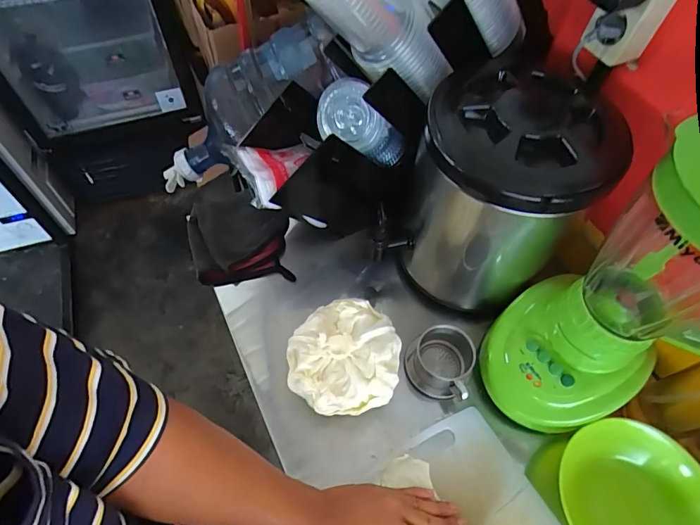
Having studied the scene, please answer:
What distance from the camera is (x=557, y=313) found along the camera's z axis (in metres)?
0.54

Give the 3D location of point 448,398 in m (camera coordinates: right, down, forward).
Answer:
(0.132, 0.183, 0.580)

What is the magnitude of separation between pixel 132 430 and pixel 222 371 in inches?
43.97

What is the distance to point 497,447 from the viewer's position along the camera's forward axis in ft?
1.72

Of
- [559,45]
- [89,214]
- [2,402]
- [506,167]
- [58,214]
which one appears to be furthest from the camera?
[89,214]

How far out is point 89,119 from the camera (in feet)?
4.77

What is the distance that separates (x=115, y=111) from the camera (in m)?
1.44

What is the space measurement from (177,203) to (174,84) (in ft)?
1.65

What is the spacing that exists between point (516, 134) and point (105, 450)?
44.2cm

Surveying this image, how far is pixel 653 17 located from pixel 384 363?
0.47 m

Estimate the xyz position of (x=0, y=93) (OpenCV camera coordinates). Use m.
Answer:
(-1.001, -0.483, 1.235)

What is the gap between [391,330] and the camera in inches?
22.02

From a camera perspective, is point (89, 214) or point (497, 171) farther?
point (89, 214)

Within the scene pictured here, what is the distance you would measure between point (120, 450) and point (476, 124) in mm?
450

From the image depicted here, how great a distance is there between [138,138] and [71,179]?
0.28m

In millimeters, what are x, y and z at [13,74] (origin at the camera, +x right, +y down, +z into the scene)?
(-1002, -561, 1285)

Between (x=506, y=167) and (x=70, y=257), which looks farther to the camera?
(x=70, y=257)

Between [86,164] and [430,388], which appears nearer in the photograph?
[430,388]

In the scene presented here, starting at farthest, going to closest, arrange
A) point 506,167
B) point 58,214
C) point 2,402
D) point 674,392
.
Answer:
1. point 58,214
2. point 674,392
3. point 506,167
4. point 2,402

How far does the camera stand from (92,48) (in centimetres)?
128.5

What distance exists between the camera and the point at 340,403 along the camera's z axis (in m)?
0.51

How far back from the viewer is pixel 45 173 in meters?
1.49

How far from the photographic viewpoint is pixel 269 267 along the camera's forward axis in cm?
66.9
